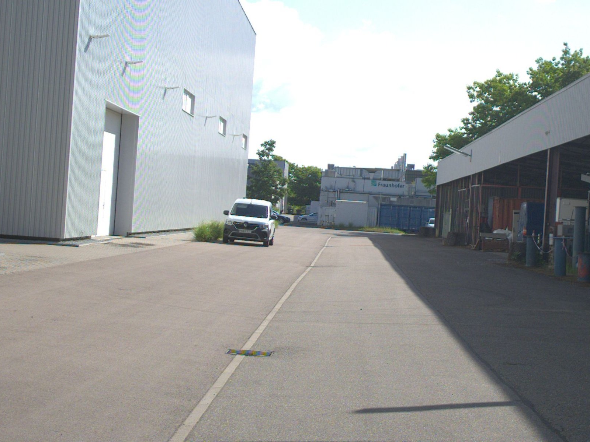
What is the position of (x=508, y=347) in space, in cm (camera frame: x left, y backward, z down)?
(-251, -1483, 148)

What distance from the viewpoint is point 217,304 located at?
19564mm

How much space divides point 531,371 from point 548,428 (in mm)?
3599

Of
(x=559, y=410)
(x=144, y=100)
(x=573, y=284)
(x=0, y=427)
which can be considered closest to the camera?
(x=0, y=427)

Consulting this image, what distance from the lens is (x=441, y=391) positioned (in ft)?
35.9

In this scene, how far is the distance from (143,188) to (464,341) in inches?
1252

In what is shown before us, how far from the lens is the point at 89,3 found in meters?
35.1

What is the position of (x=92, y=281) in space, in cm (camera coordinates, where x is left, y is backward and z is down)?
(346, -2156, 102)

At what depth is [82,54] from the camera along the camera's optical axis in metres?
35.1

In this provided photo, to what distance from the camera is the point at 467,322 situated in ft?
60.2

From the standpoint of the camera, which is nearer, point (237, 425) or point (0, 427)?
point (0, 427)

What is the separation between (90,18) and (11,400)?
1065 inches

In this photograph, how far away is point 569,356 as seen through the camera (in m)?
14.2

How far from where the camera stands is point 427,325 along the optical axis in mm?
17498

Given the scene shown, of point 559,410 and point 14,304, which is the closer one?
point 559,410

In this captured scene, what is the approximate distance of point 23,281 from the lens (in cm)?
2002

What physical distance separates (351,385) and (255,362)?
6.10ft

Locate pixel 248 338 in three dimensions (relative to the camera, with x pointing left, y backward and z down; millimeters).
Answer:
(571, -15428, 1424)

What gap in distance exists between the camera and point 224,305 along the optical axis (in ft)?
63.8

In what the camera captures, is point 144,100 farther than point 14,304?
Yes

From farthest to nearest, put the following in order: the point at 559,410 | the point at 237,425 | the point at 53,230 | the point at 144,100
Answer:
the point at 144,100, the point at 53,230, the point at 559,410, the point at 237,425

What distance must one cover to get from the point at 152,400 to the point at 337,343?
5185mm

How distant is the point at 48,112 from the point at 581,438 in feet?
92.9
